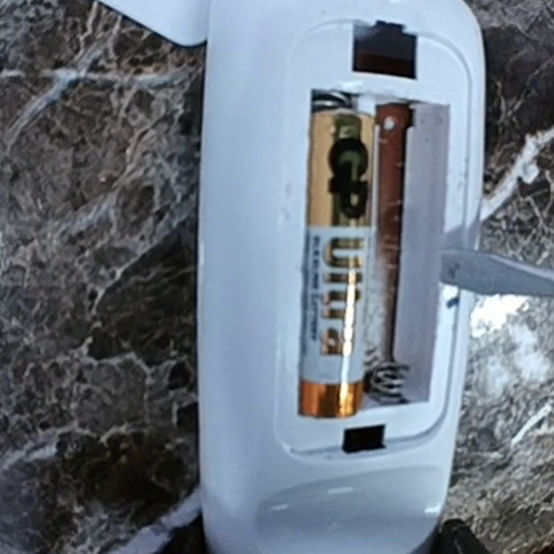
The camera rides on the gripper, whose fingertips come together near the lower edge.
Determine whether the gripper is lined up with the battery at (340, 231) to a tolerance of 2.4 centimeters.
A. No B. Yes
A. No

